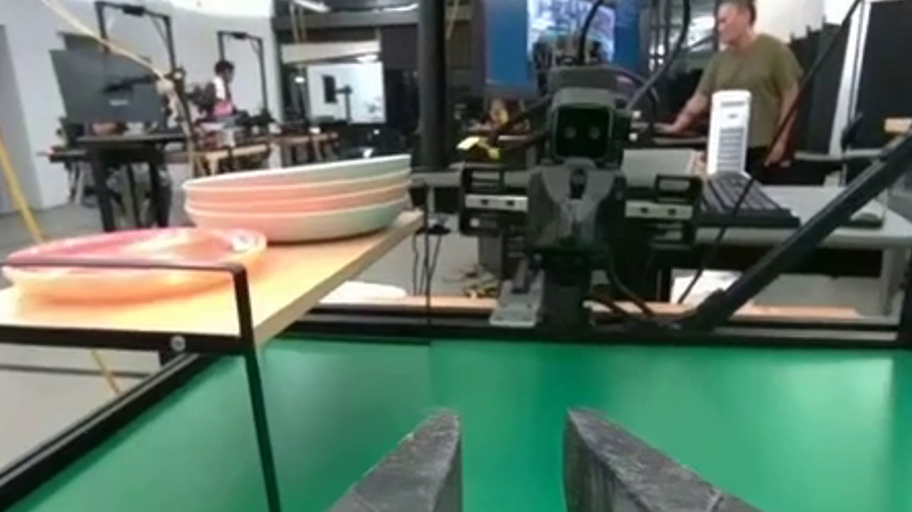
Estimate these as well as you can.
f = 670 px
sideways offset the plate at <184, 243> vs gripper
(Unit: mm) -> 201 mm left
Give me the depth of the plate at <184, 243>. (Unit: mm) -> 471 mm
